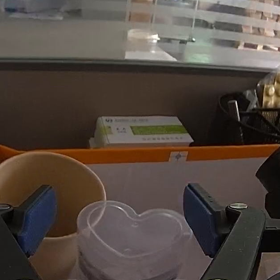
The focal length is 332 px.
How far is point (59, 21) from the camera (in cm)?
31.3
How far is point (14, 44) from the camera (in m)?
0.313
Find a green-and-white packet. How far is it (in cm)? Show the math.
Position in the image: (144, 131)
Edge pixels: (95, 132), (187, 132)
Size in pixels = 187 − 95 = 92 px
True size ≈ 9.9 cm
Distance from the camera = focal length × true size ÷ size in pixels = 332 × 9.9 ÷ 92 = 35.7 cm
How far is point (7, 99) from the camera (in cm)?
32.9
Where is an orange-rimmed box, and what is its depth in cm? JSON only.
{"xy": [135, 156], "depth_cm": 24.9}
